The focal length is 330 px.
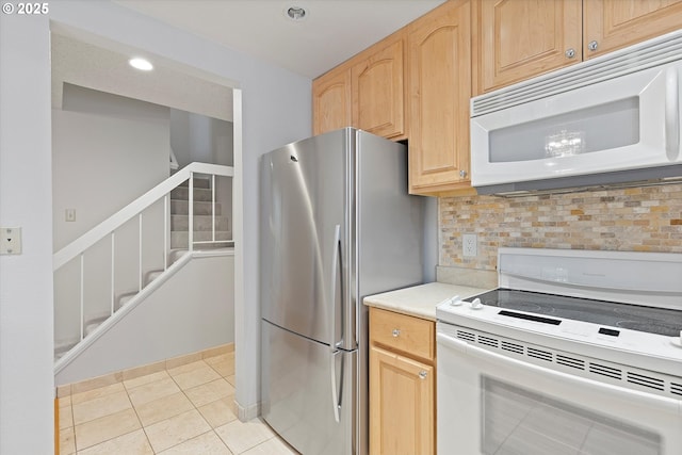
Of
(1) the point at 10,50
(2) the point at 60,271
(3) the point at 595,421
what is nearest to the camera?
(3) the point at 595,421

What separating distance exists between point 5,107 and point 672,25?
2.42 metres

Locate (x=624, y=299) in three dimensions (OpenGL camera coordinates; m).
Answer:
(1.12, -0.29, -1.31)

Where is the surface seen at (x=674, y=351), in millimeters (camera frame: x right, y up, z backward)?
(844, -313, -842)

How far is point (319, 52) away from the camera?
208 centimetres

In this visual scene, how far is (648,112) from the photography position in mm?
1052

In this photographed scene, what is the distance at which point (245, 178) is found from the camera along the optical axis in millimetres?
2131

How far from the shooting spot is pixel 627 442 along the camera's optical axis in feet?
2.92

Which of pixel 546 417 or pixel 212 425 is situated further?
pixel 212 425

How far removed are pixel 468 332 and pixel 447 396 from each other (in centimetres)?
28

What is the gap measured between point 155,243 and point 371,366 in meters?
2.91

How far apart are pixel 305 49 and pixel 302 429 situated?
2196 millimetres

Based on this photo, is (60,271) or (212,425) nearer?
(212,425)

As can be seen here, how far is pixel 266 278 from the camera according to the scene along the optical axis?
6.77ft

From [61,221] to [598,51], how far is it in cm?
397

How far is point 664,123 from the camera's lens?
1021 mm

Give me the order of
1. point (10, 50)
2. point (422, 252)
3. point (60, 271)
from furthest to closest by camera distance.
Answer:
1. point (60, 271)
2. point (422, 252)
3. point (10, 50)

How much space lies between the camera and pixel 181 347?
117 inches

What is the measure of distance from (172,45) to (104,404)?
7.88 feet

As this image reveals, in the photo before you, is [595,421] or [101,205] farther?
[101,205]

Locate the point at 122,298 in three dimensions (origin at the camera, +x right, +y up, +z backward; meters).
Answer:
(-2.11, -0.69, -3.20)

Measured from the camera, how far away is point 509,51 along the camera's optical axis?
141 cm

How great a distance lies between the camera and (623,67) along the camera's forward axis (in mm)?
1102
